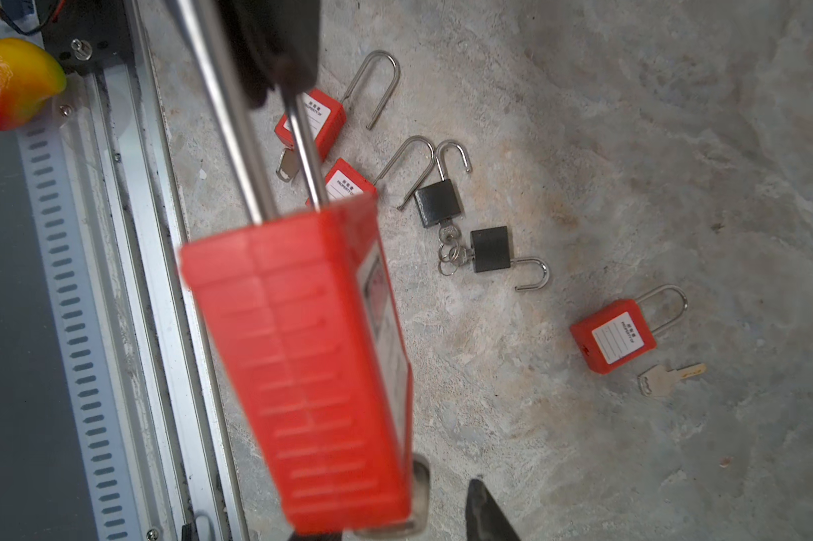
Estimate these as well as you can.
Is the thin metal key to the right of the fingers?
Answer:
yes
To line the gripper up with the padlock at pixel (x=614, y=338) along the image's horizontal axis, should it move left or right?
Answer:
right
